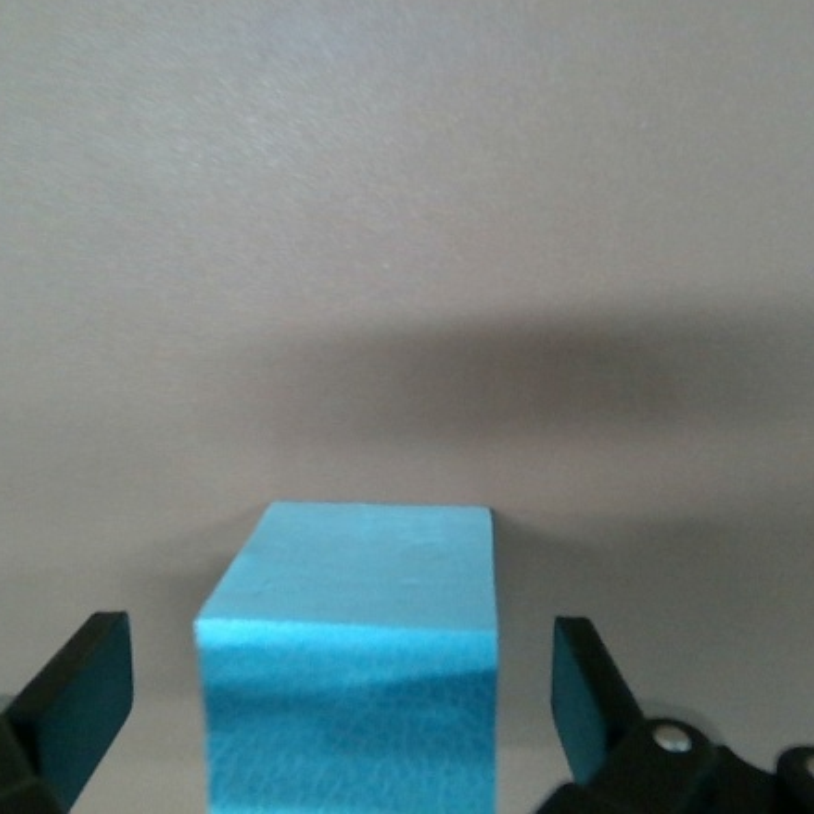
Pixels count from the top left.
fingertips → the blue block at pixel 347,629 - 29 millimeters
